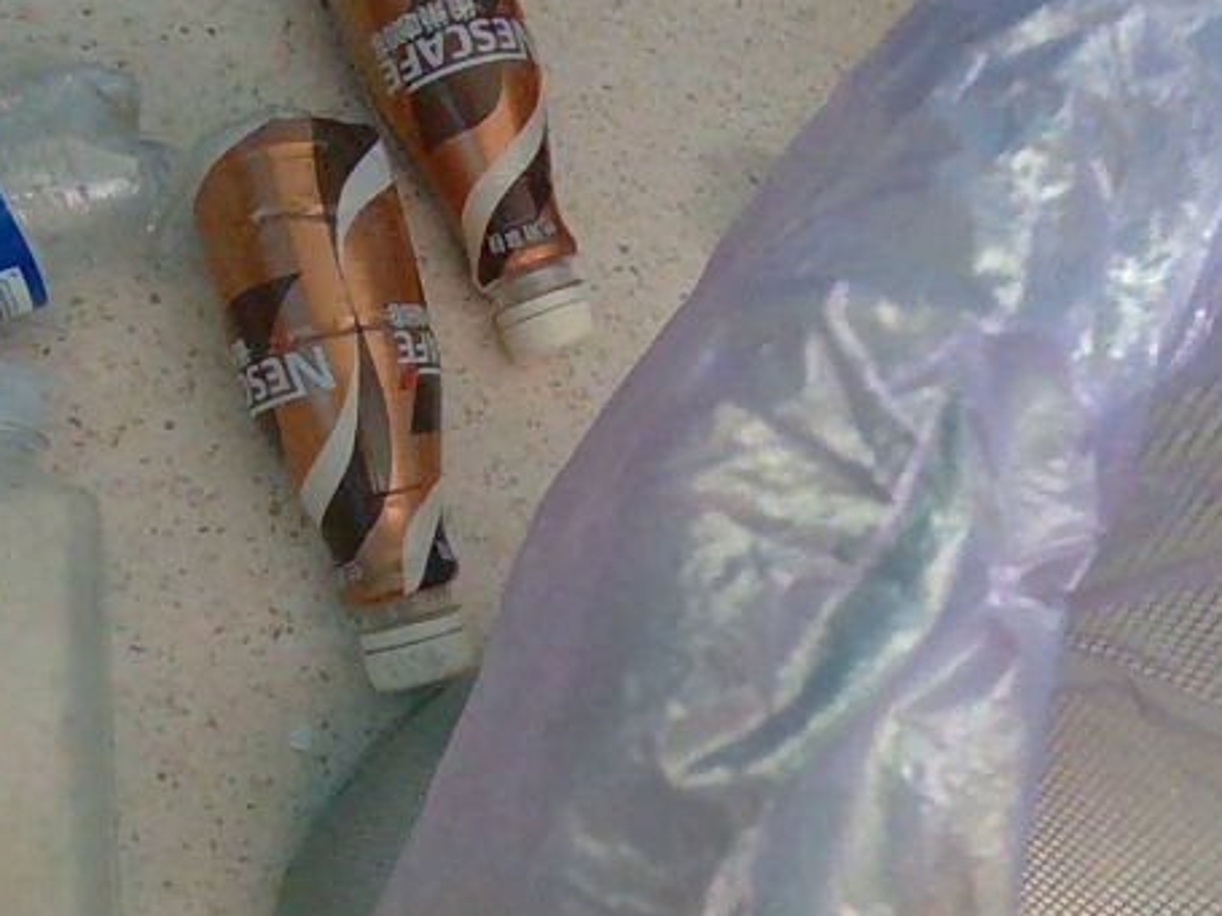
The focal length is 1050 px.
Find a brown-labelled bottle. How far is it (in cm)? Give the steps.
Location: (436, 30)
Opposite edges: (419, 165), (545, 112)
Apparent span = √((545 - 419)² + (165 - 112)²) = 137 px
True span ≈ 4.5 cm
Depth = focal length · true span / apparent span = 1050 · 4.5 / 137 = 34.5 cm
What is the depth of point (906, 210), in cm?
7.5
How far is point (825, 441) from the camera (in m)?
0.07
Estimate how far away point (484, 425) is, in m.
0.36
